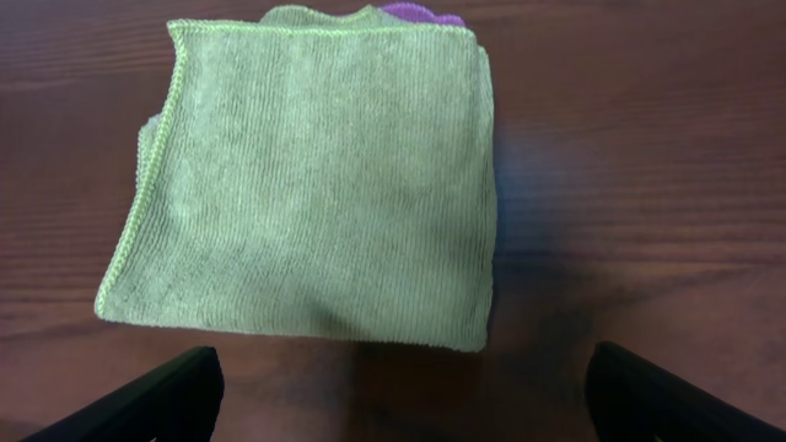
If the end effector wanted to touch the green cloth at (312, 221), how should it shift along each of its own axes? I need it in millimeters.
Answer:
32 millimetres left, 3 millimetres up, 70 millimetres forward
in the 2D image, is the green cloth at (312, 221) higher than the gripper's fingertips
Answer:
yes
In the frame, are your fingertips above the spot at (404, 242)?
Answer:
no
